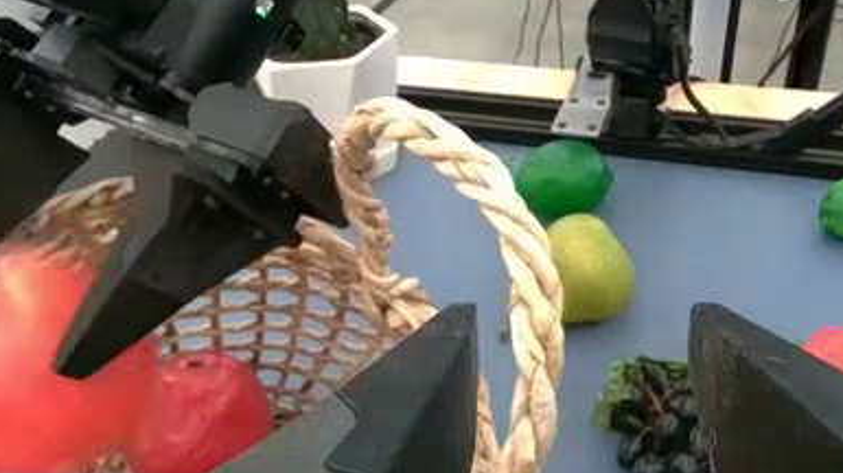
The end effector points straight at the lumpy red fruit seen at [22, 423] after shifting 16.5 cm left and 8.1 cm down.
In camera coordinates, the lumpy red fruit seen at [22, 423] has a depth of 21.9 cm.
